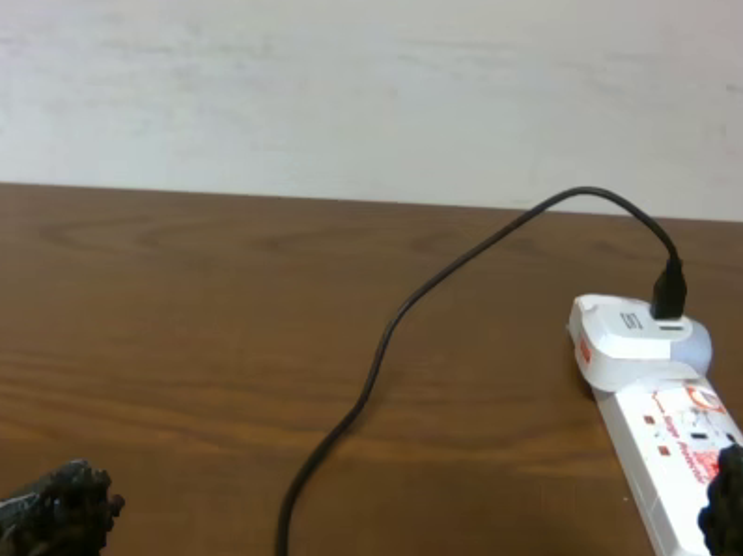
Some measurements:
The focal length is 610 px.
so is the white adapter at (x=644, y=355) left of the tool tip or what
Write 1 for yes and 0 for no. 0
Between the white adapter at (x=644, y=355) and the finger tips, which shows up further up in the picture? the white adapter at (x=644, y=355)
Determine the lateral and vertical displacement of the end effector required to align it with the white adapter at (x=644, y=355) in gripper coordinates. right: 137 millimeters, down: 98 millimeters
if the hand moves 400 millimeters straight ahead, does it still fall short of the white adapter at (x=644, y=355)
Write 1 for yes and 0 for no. 0
